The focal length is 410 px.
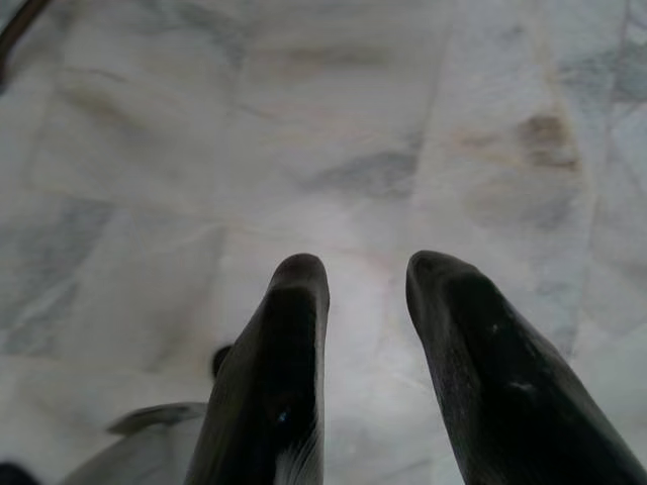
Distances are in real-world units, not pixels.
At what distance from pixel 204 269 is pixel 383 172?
33.2 centimetres

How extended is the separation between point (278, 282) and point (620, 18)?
3.356 feet

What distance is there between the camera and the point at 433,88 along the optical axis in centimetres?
73.2

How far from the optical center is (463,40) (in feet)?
2.50

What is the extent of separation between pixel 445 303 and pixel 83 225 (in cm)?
71.0

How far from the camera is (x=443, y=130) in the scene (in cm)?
70.7

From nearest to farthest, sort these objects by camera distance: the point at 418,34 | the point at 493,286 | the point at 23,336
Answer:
1. the point at 493,286
2. the point at 23,336
3. the point at 418,34

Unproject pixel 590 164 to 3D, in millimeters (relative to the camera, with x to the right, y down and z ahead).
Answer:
(466, -131, 715)

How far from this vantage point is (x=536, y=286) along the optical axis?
67.8 centimetres

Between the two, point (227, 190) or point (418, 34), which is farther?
point (418, 34)

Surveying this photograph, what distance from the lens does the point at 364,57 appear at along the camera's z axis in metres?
0.77

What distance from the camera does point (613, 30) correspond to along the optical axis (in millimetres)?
791

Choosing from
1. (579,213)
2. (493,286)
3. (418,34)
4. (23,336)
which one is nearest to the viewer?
(493,286)

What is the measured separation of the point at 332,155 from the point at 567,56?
49.6cm

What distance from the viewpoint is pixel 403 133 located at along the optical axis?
0.70 m

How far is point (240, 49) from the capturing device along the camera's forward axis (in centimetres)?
74.7

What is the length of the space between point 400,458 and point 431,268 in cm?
64.4

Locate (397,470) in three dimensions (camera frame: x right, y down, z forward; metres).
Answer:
(0.112, 0.357, 0.628)

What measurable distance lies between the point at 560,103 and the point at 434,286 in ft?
2.66

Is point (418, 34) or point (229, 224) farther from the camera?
point (418, 34)

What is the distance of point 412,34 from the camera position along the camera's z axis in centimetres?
77.6

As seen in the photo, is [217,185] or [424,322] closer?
[424,322]

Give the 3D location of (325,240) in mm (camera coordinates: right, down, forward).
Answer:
(0, 4, 661)
